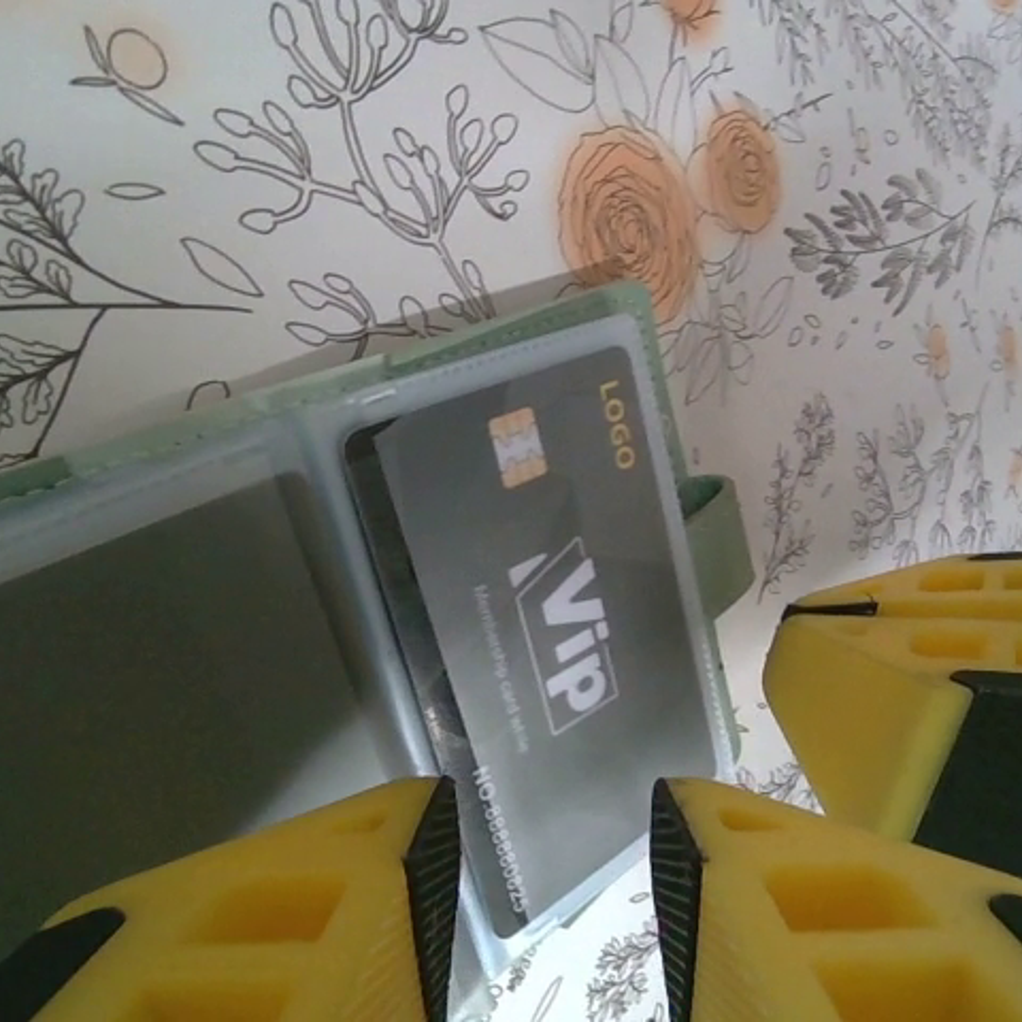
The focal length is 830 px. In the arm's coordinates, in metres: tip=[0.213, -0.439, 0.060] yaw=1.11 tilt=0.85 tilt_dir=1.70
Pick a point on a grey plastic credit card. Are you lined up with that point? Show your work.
Grey plastic credit card: at (544, 618)
Spot straight below the gripper: (396, 753)
Error right in the image ≈ 0.026 m
Error up in the image ≈ 0.016 m
Image right, in the arm's axes = (cos(yaw), sin(yaw)) = (cos(1.11), sin(1.11)) = (0.445, 0.896)
Image up, in the arm's axes = (-sin(yaw), cos(yaw)) = (-0.896, 0.445)
Move = error right * image right + error up * image up = 0.026 * (0.445, 0.896) + 0.016 * (-0.896, 0.445) = (-0.003, 0.030) m
Goal = tip + move = (0.213, -0.439) + (-0.003, 0.030) = (0.210, -0.409) m
Length of the move = sqrt((-0.003)^2 + 0.030^2) = 0.030 m
Lined up (within 0.02 m)? 0.030 >= 0.02, so no
